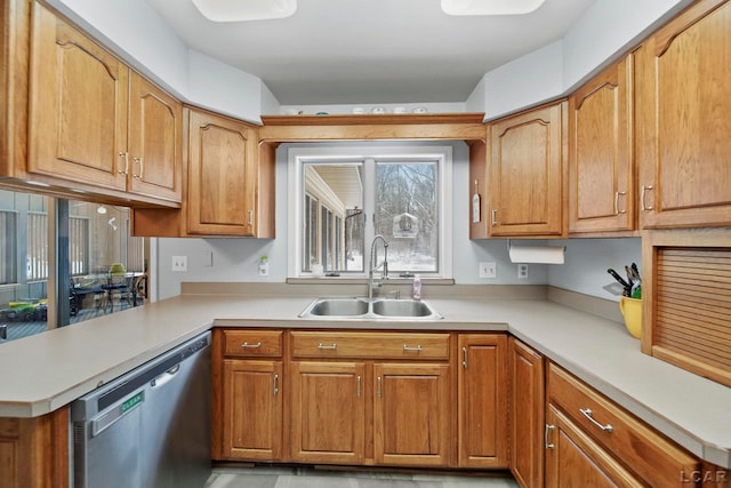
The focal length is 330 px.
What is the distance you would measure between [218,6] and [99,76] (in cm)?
62

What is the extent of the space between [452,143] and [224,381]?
209cm

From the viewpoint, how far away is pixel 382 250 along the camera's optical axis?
2494 millimetres

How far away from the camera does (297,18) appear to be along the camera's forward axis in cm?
158

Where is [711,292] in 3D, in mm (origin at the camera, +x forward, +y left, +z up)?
(1005, -1038, -144)

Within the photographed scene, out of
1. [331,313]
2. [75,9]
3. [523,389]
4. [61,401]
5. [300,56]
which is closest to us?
[61,401]

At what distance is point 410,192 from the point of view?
99.0 inches

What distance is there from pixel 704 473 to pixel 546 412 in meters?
0.66

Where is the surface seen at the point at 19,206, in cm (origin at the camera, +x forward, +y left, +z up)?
(204, 211, 23)

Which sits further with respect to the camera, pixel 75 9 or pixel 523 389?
pixel 523 389

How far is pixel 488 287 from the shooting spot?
2.36 m

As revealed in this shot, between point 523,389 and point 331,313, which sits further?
point 331,313

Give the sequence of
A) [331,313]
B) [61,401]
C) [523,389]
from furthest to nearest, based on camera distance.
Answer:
[331,313] → [523,389] → [61,401]

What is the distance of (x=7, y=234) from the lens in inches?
78.2

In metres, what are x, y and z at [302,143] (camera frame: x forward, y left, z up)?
(2.44, 0.46, 0.73)

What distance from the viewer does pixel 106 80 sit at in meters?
1.39

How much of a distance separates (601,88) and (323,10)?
1.28 metres

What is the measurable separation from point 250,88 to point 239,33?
1.25ft

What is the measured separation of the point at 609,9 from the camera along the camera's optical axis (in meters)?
1.37

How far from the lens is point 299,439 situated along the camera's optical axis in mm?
1754

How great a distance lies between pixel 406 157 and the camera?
97.0 inches

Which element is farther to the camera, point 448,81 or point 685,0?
point 448,81

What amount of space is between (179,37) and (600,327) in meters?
2.58
